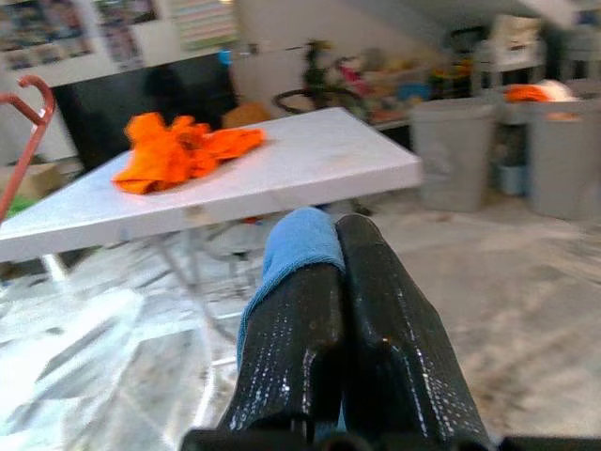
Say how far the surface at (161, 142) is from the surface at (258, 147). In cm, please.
~23.2 cm.
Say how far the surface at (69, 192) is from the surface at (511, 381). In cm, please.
~114.9 cm.
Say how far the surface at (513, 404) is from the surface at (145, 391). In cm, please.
~106.8 cm.
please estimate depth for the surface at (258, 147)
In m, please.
~0.886 m.
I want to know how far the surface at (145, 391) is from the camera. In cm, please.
~122.9 cm.
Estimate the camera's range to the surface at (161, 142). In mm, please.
~725 mm.
